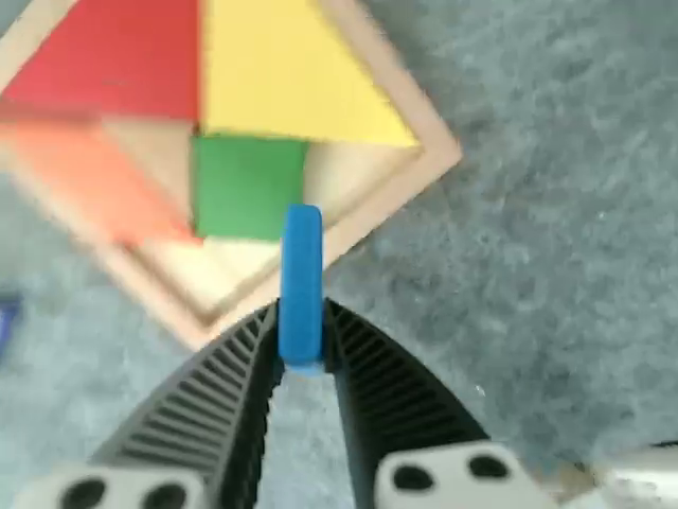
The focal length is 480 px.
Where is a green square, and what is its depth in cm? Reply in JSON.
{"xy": [248, 186], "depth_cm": 16.4}
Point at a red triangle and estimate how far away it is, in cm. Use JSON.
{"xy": [117, 64], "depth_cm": 15.3}
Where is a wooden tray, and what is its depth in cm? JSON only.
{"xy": [427, 169], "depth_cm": 15.9}
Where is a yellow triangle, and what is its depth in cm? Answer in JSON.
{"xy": [287, 74], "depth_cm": 15.1}
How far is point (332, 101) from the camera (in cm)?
15.3
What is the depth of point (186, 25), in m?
0.147
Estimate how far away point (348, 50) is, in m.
0.148
